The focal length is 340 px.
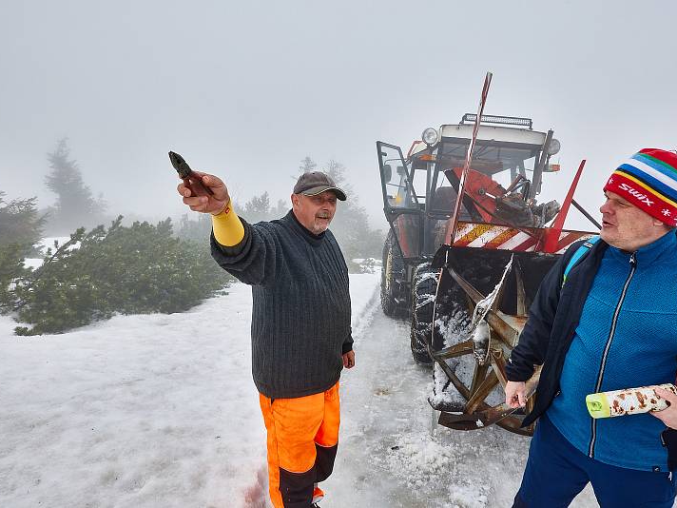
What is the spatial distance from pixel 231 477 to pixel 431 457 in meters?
1.49

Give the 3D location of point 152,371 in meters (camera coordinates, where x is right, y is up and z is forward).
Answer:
(-1.97, -1.25, 3.65)

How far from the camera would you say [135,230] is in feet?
27.1

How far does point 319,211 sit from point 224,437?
204 centimetres

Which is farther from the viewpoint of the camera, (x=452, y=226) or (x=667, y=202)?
(x=452, y=226)

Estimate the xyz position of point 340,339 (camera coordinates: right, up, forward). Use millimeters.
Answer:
(17, -509, 2018)

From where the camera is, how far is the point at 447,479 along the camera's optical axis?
7.96 feet

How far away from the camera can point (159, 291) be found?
6520 mm

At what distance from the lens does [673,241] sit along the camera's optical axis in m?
1.26

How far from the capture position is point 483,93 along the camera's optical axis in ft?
8.61

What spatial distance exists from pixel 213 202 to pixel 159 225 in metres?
9.88

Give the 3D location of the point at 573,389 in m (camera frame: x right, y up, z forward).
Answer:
(1.04, -0.60, 1.45)

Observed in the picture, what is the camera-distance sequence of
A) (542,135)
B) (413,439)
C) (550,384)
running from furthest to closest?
(542,135), (413,439), (550,384)

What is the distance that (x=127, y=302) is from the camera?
599cm

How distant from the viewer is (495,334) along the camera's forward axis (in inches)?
93.8

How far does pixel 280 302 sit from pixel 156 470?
1552 mm

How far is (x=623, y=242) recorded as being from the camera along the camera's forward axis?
1.29 metres

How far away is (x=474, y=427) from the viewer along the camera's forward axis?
243 centimetres

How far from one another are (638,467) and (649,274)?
78 cm

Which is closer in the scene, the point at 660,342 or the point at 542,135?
the point at 660,342

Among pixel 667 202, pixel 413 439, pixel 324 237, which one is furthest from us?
pixel 413 439

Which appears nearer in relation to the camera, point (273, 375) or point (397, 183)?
point (273, 375)

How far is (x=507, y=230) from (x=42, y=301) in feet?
20.5
